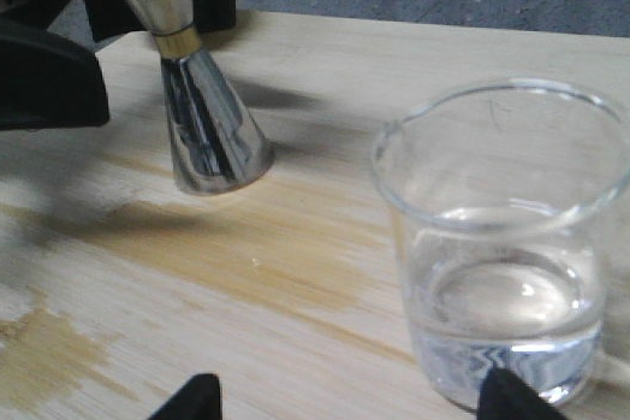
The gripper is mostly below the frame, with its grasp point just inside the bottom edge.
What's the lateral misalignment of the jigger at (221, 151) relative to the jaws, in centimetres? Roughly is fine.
5 to the left
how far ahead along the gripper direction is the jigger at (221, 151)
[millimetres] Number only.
113
